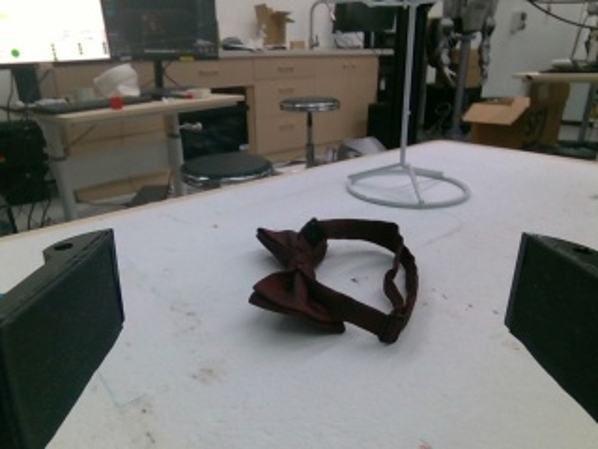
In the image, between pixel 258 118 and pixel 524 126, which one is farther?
pixel 258 118

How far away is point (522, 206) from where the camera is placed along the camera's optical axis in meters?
0.429

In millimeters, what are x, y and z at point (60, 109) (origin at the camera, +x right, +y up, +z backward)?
(-814, 393, -1328)

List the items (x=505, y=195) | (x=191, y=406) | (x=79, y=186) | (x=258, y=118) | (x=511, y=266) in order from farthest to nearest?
(x=258, y=118) → (x=79, y=186) → (x=505, y=195) → (x=511, y=266) → (x=191, y=406)

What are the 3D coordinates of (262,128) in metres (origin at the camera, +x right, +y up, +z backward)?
(-0.274, 0.712, -2.992)

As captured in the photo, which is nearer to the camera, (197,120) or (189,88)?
(189,88)

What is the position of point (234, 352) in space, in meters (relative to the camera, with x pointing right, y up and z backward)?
(-0.035, -0.070, -0.219)

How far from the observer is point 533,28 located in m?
3.496

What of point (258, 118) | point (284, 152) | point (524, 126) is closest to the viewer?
point (524, 126)

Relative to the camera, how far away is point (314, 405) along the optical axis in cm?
18.7

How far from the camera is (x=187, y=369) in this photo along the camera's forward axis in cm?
20.7

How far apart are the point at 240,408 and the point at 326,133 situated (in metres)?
3.256

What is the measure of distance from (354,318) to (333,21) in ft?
11.724

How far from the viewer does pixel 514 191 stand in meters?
0.477

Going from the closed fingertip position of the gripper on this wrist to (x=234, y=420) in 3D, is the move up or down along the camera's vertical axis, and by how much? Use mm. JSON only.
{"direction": "down", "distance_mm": 80}

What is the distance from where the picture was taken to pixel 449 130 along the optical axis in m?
3.496

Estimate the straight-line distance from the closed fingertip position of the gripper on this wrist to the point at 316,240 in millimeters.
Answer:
194

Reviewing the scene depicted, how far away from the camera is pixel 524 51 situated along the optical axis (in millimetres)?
3548

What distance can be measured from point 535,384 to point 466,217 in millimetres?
222

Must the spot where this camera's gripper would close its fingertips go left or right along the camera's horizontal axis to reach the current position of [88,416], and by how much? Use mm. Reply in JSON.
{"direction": "left", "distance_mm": 98}

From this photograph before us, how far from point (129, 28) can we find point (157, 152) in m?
0.568

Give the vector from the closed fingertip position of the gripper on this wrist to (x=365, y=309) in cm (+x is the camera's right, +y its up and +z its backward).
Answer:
(3.4, -3.9, -11.1)

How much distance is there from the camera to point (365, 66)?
3.332 m

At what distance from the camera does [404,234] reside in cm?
36.4

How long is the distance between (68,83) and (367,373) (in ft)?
8.055

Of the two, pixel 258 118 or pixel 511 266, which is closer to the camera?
pixel 511 266

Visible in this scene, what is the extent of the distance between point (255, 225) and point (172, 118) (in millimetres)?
1806
